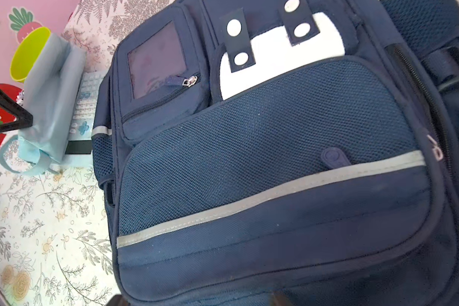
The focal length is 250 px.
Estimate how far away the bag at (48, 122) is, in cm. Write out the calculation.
True size ≈ 22.5 cm
Edges: (29, 175), (77, 47)
Apparent size = √((77 - 29)² + (175 - 47)²) = 137 px
Depth = focal length × true size / apparent size = 250 × 22.5 / 137 = 41.1 cm
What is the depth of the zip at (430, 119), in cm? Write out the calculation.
True size ≈ 8.8 cm
Edges: (397, 45), (450, 164)
Apparent size = √((450 - 397)² + (164 - 45)²) = 130 px
Depth = focal length × true size / apparent size = 250 × 8.8 / 130 = 16.9 cm
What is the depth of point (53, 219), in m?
0.399
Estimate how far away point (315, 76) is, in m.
0.192
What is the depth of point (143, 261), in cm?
19.5
